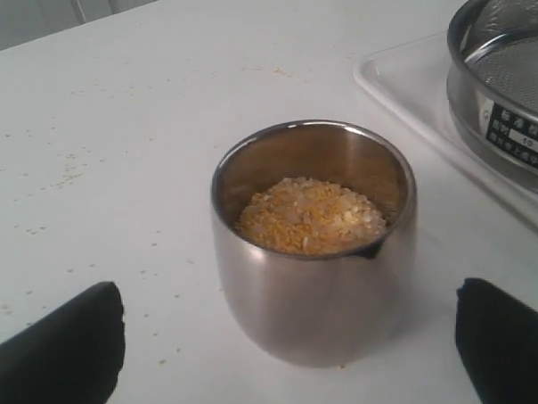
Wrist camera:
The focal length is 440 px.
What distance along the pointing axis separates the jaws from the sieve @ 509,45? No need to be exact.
roughly 25 cm
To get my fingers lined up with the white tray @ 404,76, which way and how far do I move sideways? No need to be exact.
right by 9 cm
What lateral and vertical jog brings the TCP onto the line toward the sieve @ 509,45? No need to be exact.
right by 17 cm; up by 6 cm
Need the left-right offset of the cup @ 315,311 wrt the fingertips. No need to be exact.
right by 1 cm
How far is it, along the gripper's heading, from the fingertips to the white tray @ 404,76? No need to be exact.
roughly 24 cm
